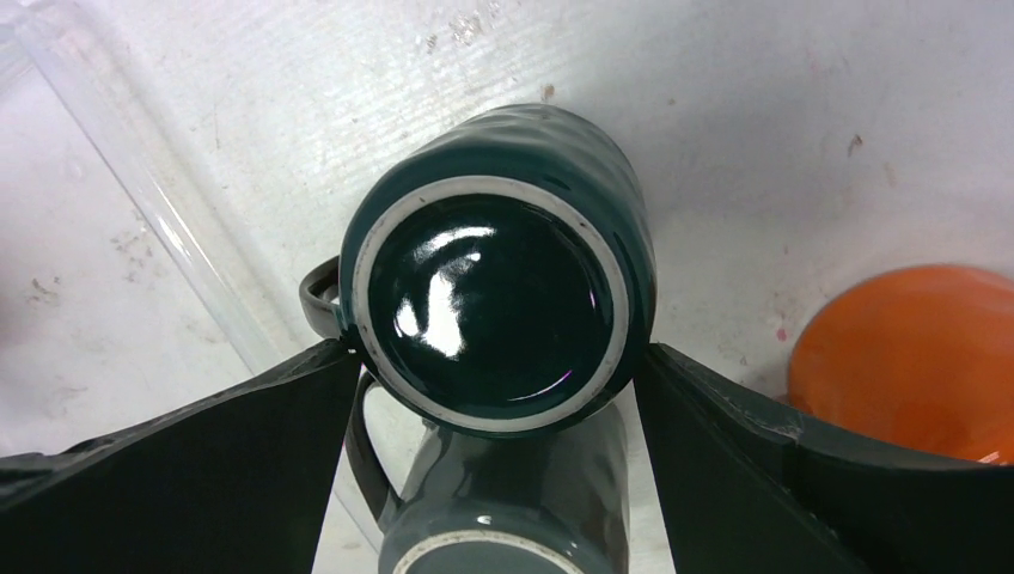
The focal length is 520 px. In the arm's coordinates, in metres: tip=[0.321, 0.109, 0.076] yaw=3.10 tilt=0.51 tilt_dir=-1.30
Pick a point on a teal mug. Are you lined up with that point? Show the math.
Teal mug: pixel (490, 281)
Where the gripper would land: (492, 349)
Gap right in the image ≈ 0.003 m
Gap up in the image ≈ 0.028 m
Image right, in the arm's axes = (cos(yaw), sin(yaw)) = (cos(3.10), sin(3.10)) = (-0.999, 0.042)
Image up, in the arm's axes = (-sin(yaw), cos(yaw)) = (-0.042, -0.999)
Move = gap right * image right + gap up * image up = 0.003 * (-0.999, 0.042) + 0.028 * (-0.042, -0.999) = (-0.004, -0.028) m
Goal = tip + move = (0.321, 0.109) + (-0.004, -0.028) = (0.317, 0.081) m
Length of the move = sqrt((-0.004)^2 + (-0.028)^2) = 0.028 m
Lined up (within 0.02 m)? 0.028 >= 0.02, so no
